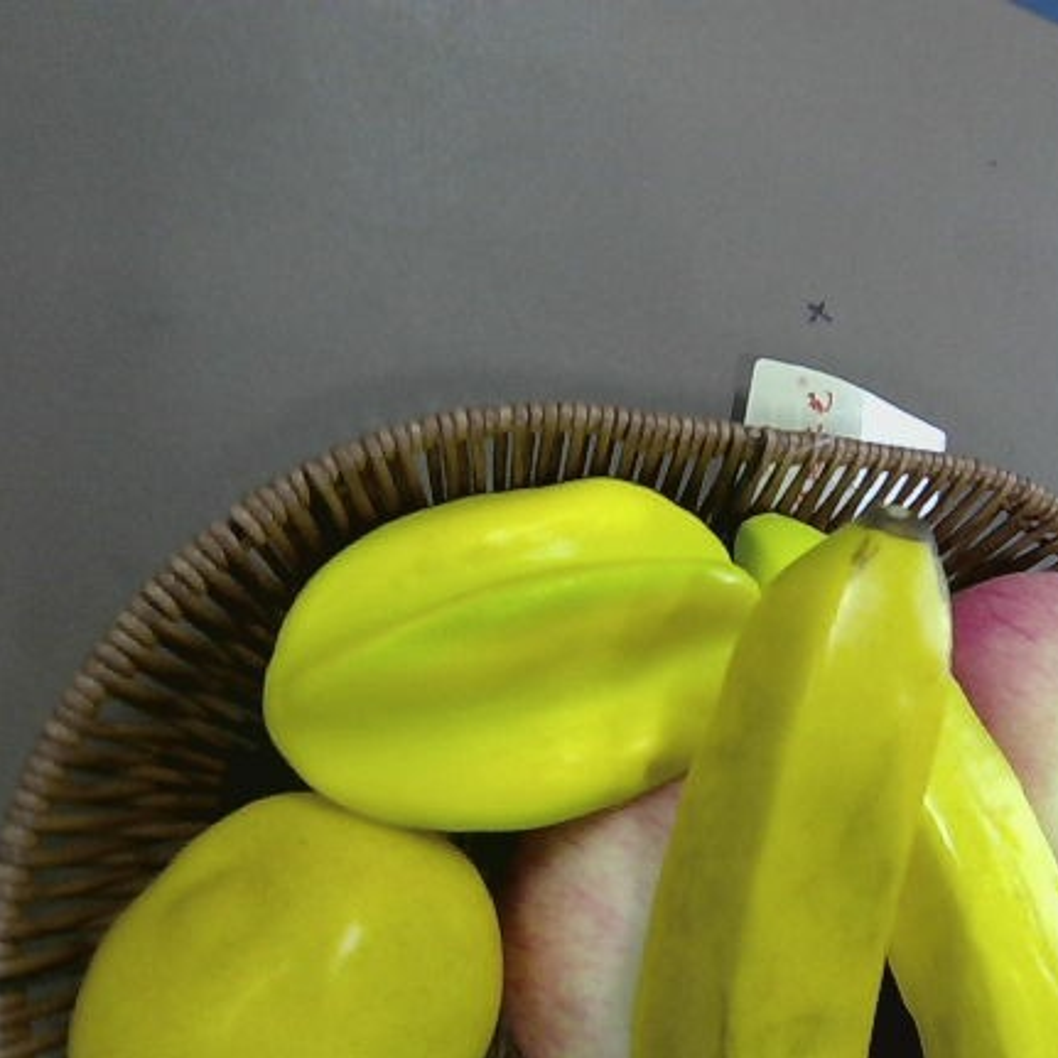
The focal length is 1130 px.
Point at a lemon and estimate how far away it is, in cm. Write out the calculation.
Location: (283, 995)
Endpoints: (82, 985), (501, 985)
Span in pixels = 501 - 82 = 419 px
True span ≈ 7.3 cm
Distance = focal length × true span / span in pixels = 1130 × 7.3 / 419 = 19.7 cm
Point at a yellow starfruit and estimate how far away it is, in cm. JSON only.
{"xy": [501, 651], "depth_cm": 21.2}
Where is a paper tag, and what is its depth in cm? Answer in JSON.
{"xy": [843, 406], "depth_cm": 31.5}
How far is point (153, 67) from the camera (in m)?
0.26
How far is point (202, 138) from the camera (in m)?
0.26
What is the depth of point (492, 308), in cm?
28.8
